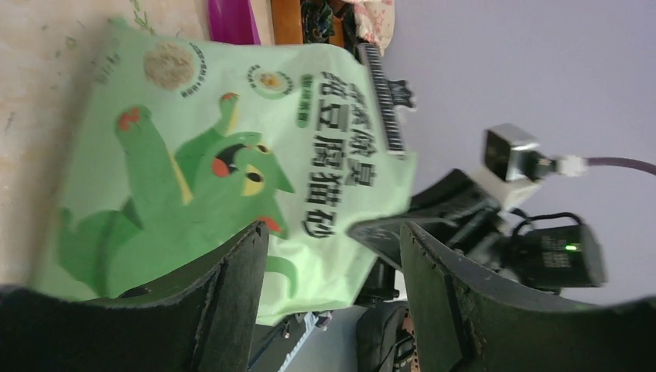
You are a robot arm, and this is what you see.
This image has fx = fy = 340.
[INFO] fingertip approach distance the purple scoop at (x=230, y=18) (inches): 13
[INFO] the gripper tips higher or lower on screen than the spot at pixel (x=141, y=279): higher
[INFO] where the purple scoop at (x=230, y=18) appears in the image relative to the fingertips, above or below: above
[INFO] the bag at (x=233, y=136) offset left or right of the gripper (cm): left: 8
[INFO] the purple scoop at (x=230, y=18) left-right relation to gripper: left
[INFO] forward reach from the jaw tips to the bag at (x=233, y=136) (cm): 11
